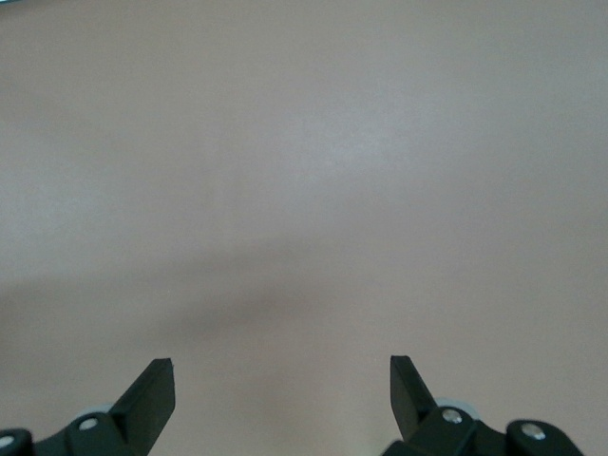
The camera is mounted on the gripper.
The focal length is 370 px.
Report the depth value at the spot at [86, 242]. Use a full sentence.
The spot at [86, 242] sits 24.8 inches from the camera.
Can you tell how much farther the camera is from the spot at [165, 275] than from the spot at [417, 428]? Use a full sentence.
The distance from the camera to the spot at [165, 275] exceeds that to the spot at [417, 428] by 20.9 inches.
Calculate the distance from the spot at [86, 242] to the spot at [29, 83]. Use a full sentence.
Between the spot at [86, 242] and the spot at [29, 83], the distance is 10.8 inches.
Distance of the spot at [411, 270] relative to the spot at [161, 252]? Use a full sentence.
The distance separating the spot at [161, 252] and the spot at [411, 270] is roughly 17.0 inches.
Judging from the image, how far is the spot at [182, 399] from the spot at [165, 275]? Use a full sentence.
distance from the spot at [182, 399] to the spot at [165, 275] is roughly 9.0 inches
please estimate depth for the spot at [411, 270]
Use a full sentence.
The depth at the spot at [411, 270] is 24.8 inches.
